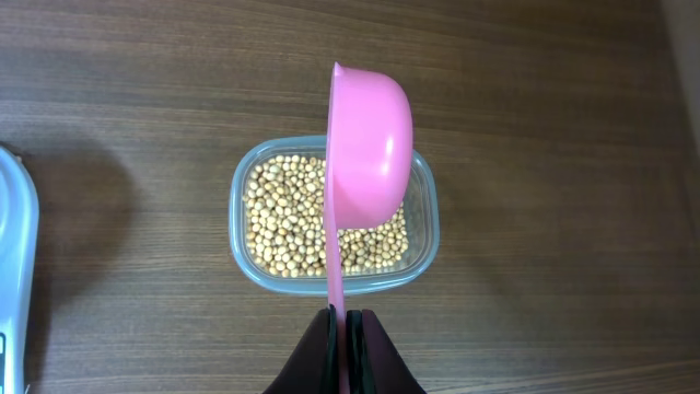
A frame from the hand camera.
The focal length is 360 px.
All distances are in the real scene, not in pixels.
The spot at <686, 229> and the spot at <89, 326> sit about 0.633 m from each other.
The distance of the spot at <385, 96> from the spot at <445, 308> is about 0.283 m.
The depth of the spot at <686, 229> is 0.418 m.
